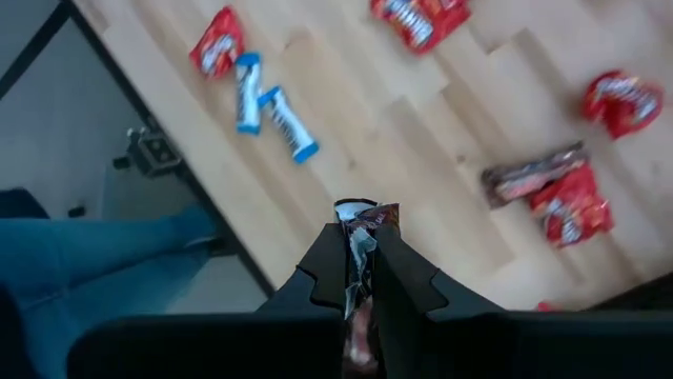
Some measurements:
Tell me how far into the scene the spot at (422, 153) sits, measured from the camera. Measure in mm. 375 millimeters.
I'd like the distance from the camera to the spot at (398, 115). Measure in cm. 37 centimeters.
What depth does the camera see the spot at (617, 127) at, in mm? 307 millimeters.
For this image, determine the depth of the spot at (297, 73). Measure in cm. 39 centimeters.
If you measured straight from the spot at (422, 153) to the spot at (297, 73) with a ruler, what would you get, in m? 0.17 meters.
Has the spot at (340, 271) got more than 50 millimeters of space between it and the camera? Yes.
